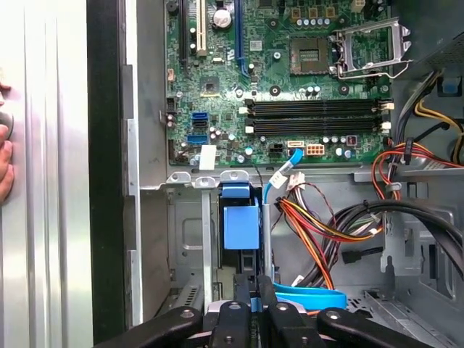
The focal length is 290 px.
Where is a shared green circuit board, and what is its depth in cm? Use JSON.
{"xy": [210, 83], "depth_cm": 31.3}
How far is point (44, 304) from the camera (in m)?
0.34
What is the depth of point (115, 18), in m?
0.16
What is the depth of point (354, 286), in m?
0.32
